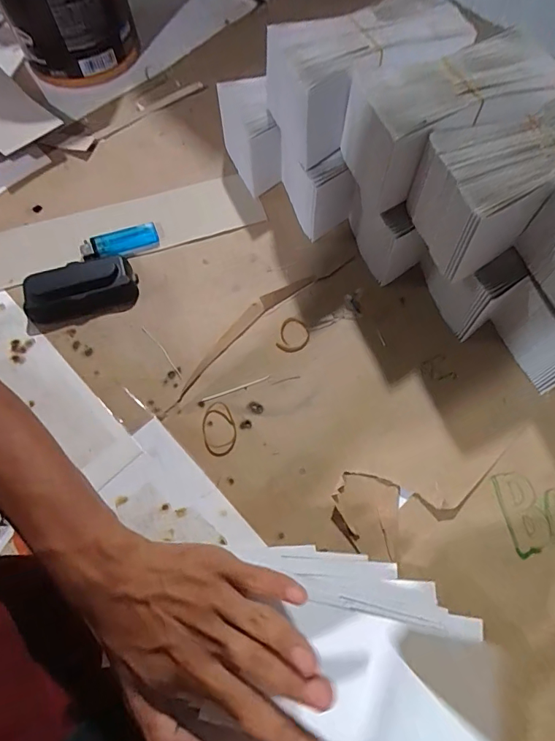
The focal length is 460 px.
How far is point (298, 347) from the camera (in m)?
0.448
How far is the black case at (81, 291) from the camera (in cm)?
46.1
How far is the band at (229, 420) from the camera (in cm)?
41.5
